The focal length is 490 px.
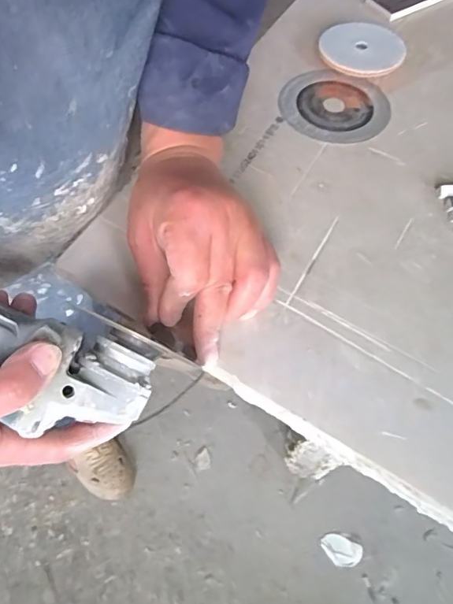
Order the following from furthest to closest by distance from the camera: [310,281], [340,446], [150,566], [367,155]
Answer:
[150,566]
[367,155]
[310,281]
[340,446]

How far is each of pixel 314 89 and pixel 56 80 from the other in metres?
0.293

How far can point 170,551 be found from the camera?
3.488ft

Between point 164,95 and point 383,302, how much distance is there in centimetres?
21.0

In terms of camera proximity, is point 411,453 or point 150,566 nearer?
point 411,453

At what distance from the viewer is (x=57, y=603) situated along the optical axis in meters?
0.996

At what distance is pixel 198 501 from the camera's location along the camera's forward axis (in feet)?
3.661

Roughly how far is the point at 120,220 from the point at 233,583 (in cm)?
91.1

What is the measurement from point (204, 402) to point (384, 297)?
0.919m

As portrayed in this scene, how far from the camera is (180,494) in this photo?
1122 mm

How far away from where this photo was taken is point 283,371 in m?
0.335

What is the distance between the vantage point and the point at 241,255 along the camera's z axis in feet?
1.027

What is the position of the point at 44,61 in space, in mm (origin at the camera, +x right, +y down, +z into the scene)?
(-92, -121, 228)

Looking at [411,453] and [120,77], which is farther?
[411,453]

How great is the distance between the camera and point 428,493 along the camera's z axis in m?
0.306

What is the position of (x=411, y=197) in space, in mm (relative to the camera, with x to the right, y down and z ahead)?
(144, -86, 418)

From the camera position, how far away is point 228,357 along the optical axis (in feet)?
1.091

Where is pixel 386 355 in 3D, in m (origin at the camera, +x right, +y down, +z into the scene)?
(0.102, 0.034, 0.348)

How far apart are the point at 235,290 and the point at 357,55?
0.303 metres

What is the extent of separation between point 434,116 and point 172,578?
3.203 ft

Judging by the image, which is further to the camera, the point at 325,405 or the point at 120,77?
the point at 325,405

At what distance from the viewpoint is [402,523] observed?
1.140m

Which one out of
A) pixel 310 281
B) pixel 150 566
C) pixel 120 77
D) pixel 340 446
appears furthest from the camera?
pixel 150 566
